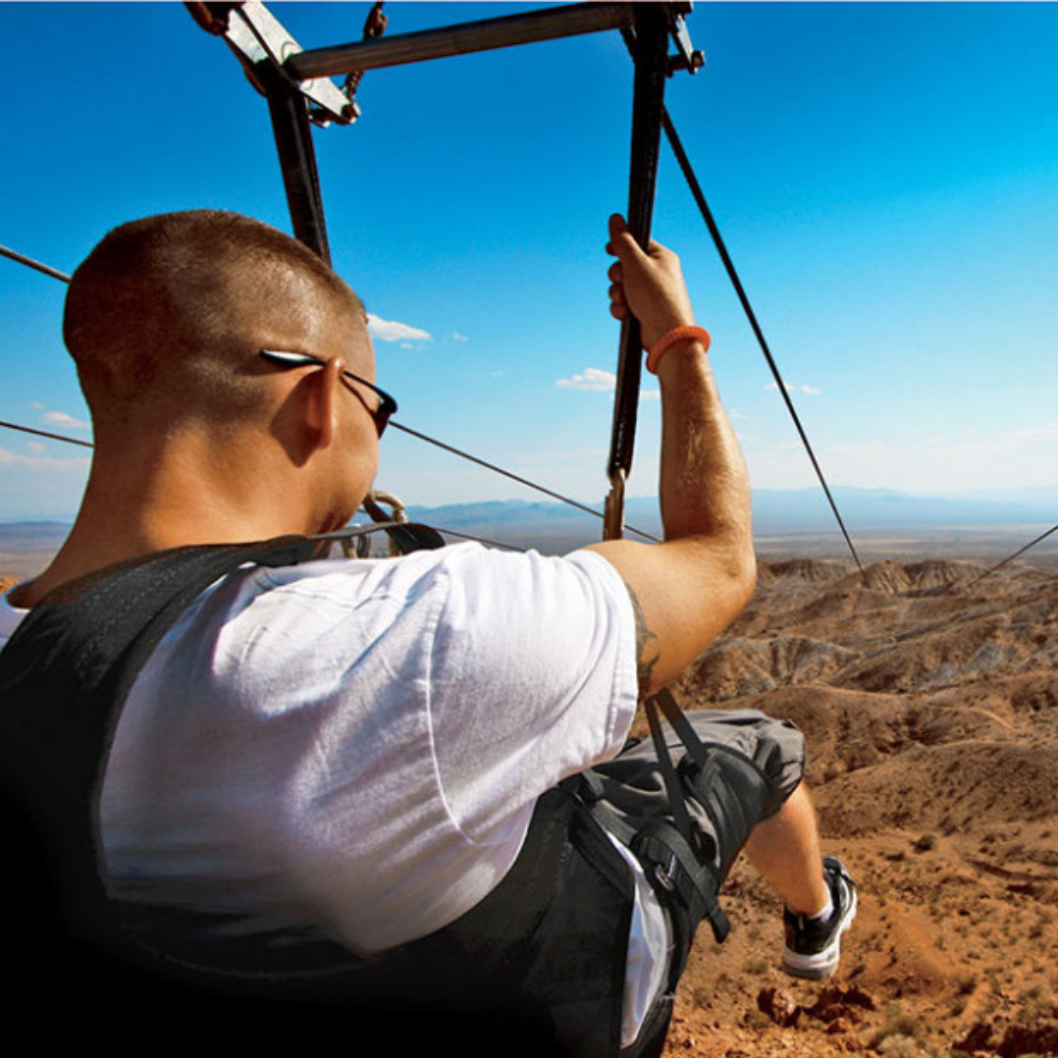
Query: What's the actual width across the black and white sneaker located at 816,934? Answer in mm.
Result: Around 90 millimetres
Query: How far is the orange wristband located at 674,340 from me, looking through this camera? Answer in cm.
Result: Around 85.3 centimetres
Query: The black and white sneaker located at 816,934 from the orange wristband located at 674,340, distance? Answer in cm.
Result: Around 99.2 centimetres
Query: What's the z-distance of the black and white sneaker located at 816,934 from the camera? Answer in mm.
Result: Around 1435 millimetres
